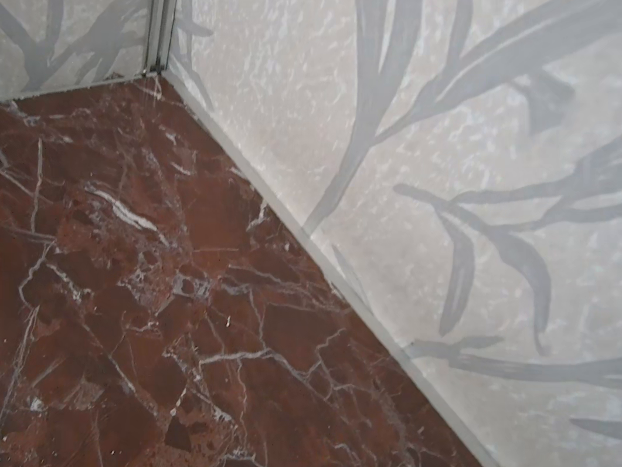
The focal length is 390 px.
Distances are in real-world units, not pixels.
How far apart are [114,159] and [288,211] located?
0.245m

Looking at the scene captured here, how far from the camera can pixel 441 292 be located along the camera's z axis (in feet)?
1.609

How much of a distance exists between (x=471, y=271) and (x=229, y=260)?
266 mm

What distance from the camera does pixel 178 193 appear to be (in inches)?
19.88

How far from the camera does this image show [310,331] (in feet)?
1.543

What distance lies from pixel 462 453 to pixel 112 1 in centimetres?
73.3

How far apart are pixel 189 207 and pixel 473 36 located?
33.5 centimetres

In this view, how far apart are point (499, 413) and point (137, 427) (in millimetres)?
400

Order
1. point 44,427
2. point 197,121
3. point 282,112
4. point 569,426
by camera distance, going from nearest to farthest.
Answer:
point 44,427 < point 569,426 < point 282,112 < point 197,121

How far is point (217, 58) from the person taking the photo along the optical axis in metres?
0.606

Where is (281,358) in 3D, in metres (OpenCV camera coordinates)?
(-0.035, 0.130, 0.431)

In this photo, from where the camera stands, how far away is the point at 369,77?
471 millimetres

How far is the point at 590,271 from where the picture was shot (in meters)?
0.398

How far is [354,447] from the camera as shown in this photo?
0.408 m

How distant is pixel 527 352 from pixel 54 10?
70.7 cm

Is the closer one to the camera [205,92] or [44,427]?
[44,427]

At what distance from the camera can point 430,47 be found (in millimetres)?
426

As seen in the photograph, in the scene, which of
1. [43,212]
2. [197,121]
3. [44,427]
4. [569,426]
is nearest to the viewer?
[44,427]

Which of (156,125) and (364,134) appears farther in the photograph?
(156,125)

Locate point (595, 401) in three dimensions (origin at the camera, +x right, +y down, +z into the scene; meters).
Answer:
(0.259, 0.151, 0.423)

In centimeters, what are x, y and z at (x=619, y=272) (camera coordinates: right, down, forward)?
(24.5, 3.4, 38.6)

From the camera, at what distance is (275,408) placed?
393 mm

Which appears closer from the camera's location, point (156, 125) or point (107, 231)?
point (107, 231)
